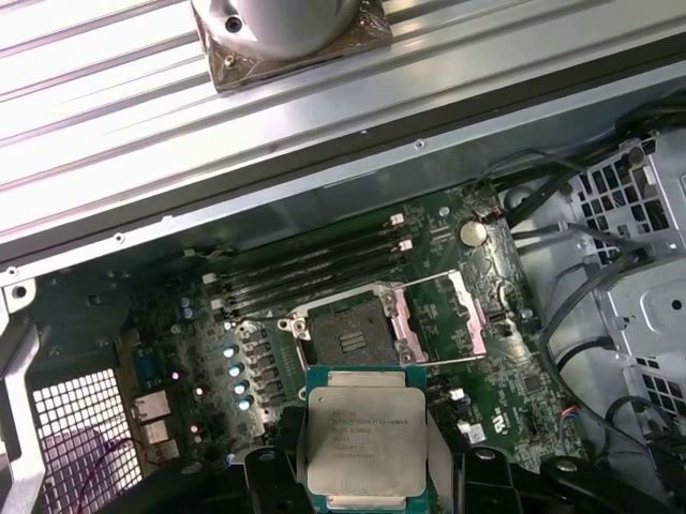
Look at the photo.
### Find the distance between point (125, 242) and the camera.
19.0 cm

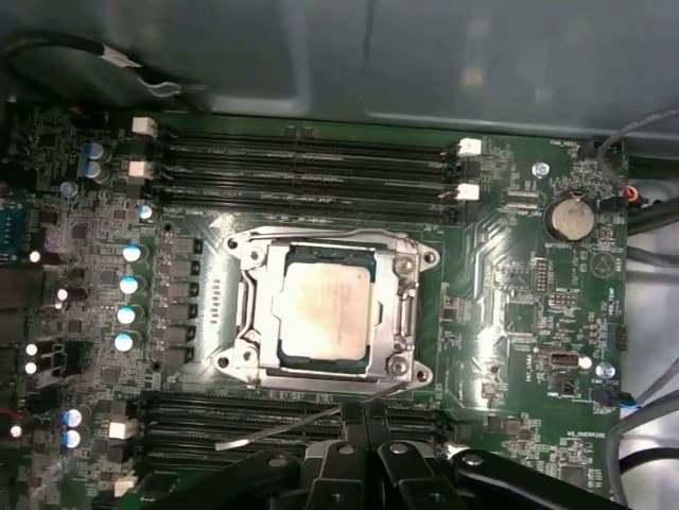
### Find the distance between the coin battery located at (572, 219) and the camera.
19.7 cm

